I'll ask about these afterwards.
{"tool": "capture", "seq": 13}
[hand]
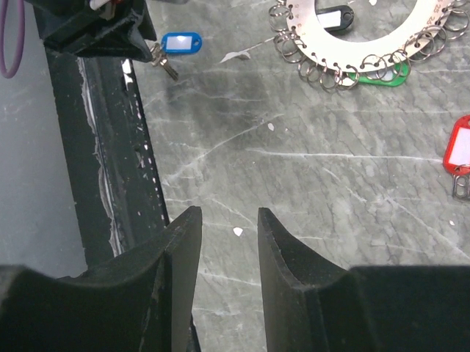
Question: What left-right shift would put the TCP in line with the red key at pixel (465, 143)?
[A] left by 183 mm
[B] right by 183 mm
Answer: B

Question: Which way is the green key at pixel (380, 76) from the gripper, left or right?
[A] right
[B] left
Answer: A

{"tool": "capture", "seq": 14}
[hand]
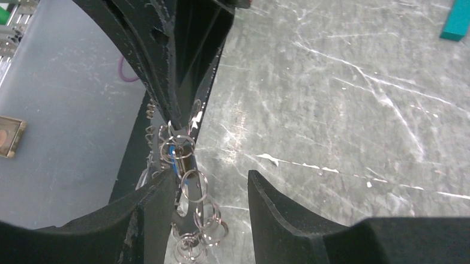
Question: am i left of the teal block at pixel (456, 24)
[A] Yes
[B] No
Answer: A

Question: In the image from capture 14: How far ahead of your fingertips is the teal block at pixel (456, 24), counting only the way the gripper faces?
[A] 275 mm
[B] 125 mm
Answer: A

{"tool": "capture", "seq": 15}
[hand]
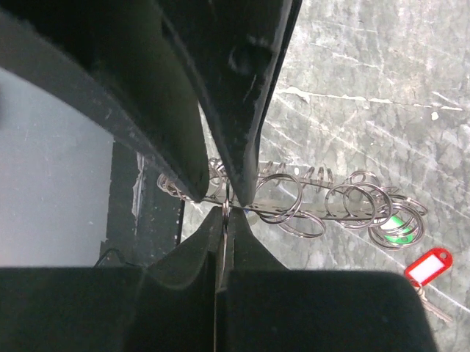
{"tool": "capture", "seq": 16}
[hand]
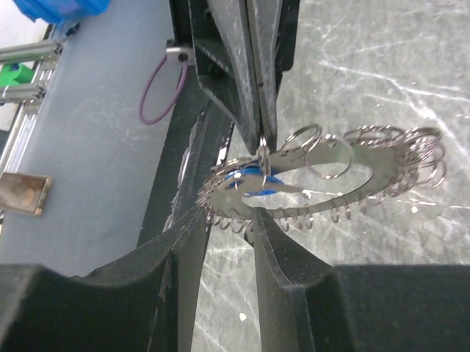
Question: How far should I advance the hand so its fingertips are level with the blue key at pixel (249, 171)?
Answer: 20 mm.

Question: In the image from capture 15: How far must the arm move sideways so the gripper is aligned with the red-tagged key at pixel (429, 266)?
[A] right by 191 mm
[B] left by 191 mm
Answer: A

